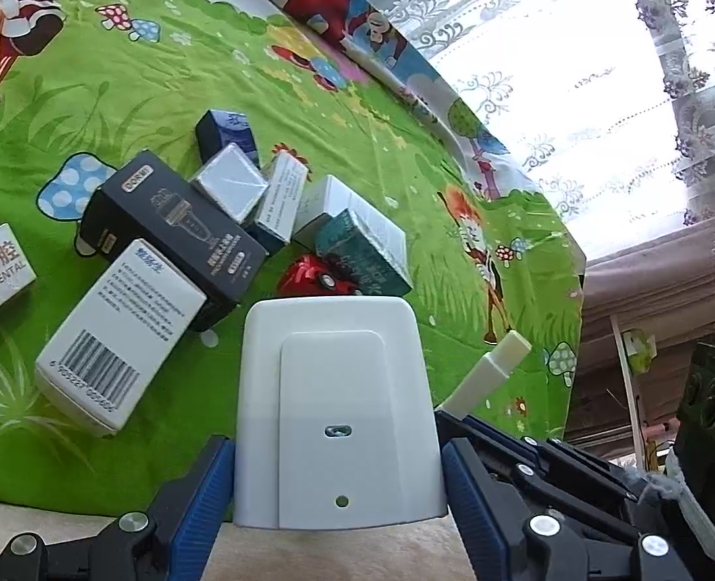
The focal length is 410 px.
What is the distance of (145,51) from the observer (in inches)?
9.43

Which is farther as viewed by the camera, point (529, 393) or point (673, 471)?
point (529, 393)

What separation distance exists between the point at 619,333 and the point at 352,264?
3.677 ft

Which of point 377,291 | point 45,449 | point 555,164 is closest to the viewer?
point 45,449

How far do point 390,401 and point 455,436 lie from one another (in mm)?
55

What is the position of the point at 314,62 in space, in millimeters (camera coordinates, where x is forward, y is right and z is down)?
(425, -47, -271)

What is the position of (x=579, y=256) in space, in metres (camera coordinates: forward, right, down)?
(0.611, 0.372, -0.065)

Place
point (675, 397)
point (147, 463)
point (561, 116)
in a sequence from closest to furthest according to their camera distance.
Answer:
1. point (147, 463)
2. point (561, 116)
3. point (675, 397)

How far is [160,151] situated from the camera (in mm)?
221

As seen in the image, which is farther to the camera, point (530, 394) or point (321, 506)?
point (530, 394)

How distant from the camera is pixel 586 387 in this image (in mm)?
1619

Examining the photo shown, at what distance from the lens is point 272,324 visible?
12.8 centimetres

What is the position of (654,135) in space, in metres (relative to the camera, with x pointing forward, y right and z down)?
(0.709, 0.687, -0.383)

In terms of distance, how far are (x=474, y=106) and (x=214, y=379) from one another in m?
0.73

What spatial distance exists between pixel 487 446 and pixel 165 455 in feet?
0.46

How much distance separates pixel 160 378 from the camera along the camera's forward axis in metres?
0.17

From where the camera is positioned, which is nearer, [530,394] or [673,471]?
[673,471]

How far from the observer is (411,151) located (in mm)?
519

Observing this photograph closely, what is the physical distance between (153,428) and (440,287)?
0.32 m

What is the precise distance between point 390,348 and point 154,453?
0.387ft

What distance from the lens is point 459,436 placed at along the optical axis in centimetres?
15.3

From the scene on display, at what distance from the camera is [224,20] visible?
1.088 feet

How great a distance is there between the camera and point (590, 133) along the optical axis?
765 mm
